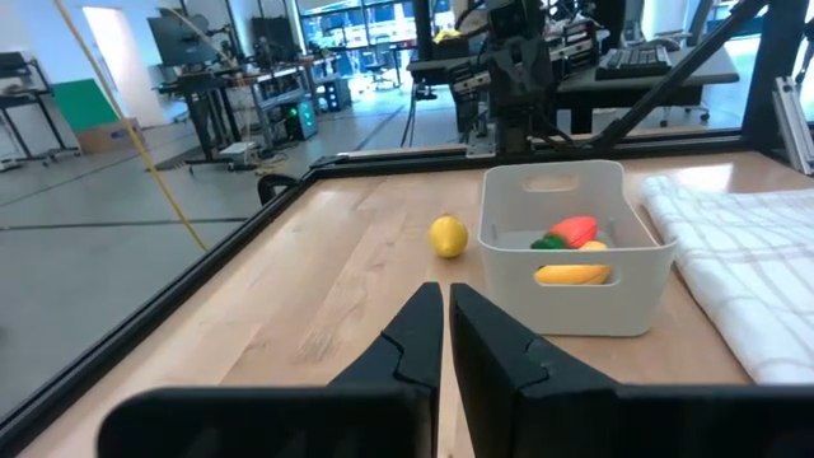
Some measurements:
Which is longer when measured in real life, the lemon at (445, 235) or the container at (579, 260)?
container
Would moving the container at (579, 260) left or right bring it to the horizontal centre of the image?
left
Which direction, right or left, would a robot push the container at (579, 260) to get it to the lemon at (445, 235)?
left
